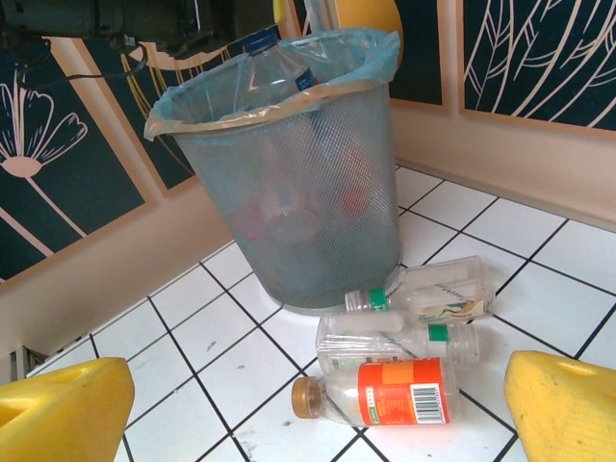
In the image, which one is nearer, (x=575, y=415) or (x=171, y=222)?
(x=575, y=415)

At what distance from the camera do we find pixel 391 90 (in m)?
0.698

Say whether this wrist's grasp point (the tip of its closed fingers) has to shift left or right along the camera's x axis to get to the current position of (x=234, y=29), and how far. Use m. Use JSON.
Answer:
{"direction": "left", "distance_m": 0.056}

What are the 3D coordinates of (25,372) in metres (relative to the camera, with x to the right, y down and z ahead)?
(-0.427, 0.207, 0.569)

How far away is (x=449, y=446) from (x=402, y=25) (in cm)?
58.6

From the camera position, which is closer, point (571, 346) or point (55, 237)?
point (571, 346)

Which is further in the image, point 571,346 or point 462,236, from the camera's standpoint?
point 462,236

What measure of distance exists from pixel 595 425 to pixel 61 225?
677 mm

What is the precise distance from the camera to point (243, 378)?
1.496 ft

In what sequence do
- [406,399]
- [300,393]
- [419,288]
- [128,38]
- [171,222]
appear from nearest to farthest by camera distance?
1. [128,38]
2. [406,399]
3. [300,393]
4. [419,288]
5. [171,222]

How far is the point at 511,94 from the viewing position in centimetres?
52.5

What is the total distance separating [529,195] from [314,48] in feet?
1.290

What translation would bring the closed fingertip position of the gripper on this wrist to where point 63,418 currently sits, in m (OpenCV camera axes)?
(-0.047, -0.001, -0.024)

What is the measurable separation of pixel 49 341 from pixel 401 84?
0.750 meters

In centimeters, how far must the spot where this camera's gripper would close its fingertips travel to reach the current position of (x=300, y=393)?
30.8

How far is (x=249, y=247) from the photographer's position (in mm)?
463

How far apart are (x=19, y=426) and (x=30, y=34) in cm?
26.6

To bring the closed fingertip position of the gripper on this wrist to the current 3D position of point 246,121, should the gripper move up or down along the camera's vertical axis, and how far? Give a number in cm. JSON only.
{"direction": "up", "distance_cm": 12.5}

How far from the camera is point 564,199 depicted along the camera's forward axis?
0.547 m

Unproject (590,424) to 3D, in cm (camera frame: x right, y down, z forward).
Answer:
(4.9, 3.3, 6.5)

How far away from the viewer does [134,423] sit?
0.447m

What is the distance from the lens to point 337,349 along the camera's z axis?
404mm

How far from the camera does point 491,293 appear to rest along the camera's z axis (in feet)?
1.410

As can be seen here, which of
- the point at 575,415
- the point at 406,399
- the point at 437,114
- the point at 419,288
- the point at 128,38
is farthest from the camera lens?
the point at 437,114

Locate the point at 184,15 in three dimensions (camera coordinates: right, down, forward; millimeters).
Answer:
(-88, -157, 269)

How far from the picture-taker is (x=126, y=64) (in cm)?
55.9

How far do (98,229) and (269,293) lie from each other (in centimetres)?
31.7
